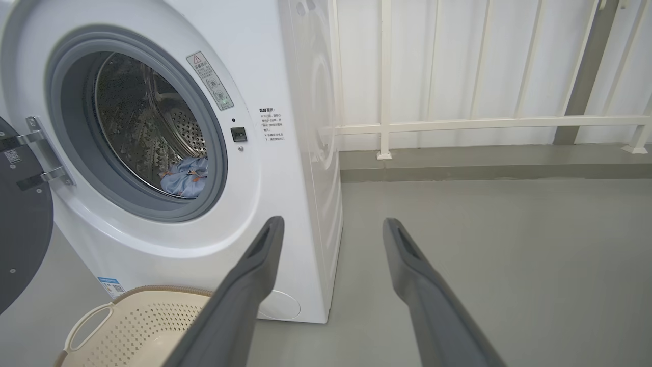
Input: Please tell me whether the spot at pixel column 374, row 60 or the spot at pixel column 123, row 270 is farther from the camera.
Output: the spot at pixel column 374, row 60
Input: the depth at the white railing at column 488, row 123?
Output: ~1.045 meters
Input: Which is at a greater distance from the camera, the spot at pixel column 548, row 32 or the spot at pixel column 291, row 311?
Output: the spot at pixel column 548, row 32
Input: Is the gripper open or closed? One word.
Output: Open
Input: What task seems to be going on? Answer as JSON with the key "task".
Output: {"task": "doing laundry"}
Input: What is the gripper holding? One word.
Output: Nothing
